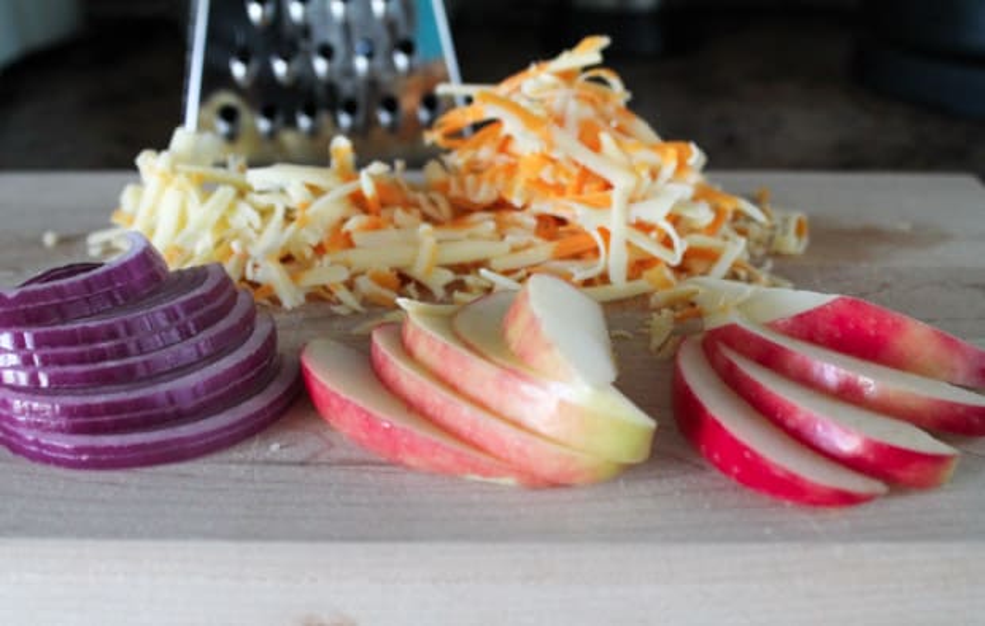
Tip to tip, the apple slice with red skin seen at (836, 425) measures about 3 inches.
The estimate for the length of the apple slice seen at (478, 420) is 3 inches.
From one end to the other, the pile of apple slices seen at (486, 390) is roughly 4 inches.
